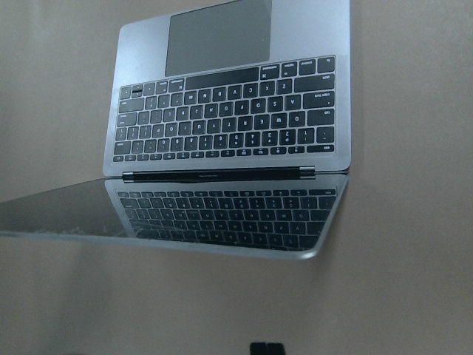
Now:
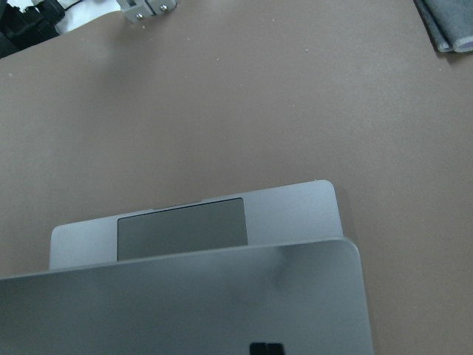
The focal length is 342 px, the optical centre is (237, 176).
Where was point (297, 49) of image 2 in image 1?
out of view
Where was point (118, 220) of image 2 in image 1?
[171, 17]
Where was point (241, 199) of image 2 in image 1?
out of view
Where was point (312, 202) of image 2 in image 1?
out of view
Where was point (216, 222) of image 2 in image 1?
[247, 14]
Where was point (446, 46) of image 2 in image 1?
out of view
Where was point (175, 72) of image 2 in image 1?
out of view
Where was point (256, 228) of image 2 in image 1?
[278, 16]
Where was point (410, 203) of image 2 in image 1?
out of view
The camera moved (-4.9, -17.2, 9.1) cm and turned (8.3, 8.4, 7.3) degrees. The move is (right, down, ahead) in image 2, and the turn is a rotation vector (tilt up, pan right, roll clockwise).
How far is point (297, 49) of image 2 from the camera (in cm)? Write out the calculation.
Same point in image 1: out of view, so can't triangulate
Depth ~ 36.4 cm
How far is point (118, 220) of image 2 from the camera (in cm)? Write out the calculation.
Same point in image 1: (171, 17)
Lens distortion: small
Corrected for the turn = (171, 17) rotated by (-8.3, -8.4, -7.3) degrees = (105, 81)
Disparity in y = 81 - 220 = -139 px
Pixels from centre = 81 - 176 = -95 px
Depth = (focal length * move down - pixels from centre * move ahead) / disparity = (342 * (-17.2) - (-95) * 9.1) / (-139) = (-5882.4 - (-864.5)) / (-139) = -5017.9 / (-139) = 36.1 cm
